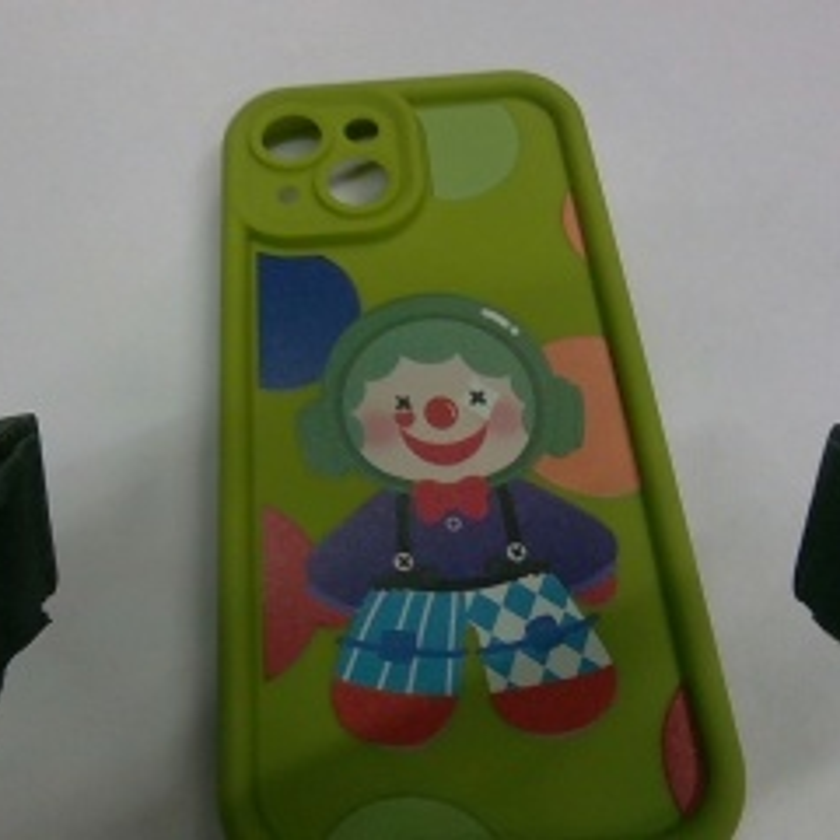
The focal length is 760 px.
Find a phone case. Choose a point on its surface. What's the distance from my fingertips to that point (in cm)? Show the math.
Where the fingertips would meet: at (418, 471), depth ≈ 11.4 cm
Phone case: at (474, 680), depth ≈ 11.5 cm
Forward = object depth − fingertip depth = 11.5 − 11.4 = 0.1 cm
Right of the fingertips ≈ 0.9 cm
Down from the fingertips ≈ 3.2 cm
Distance = √(forward² + right² + down²) = √(0.1² + 0.9² + 3.2²) = 3.3 cm
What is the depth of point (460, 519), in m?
0.12
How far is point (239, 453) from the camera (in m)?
0.13
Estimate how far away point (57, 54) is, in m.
0.18
